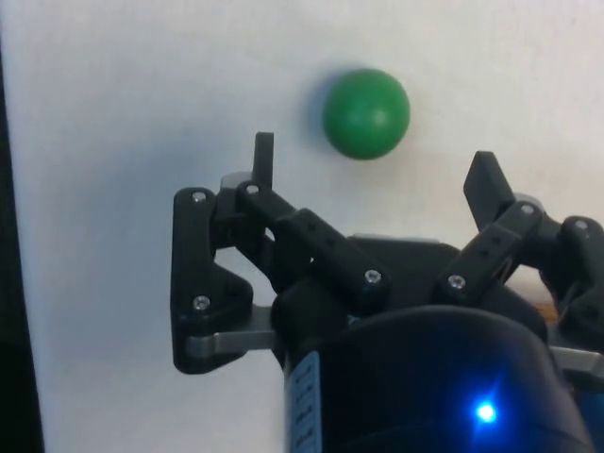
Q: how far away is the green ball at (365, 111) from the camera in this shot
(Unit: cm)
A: It's 26.6 cm away.
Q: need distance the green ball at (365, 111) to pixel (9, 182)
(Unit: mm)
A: Roughly 210 mm in a straight line.
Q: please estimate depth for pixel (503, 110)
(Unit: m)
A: The camera is 0.309 m from pixel (503, 110).
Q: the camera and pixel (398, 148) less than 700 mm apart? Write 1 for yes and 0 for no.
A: 1
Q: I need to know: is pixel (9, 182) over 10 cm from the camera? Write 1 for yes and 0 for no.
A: 1
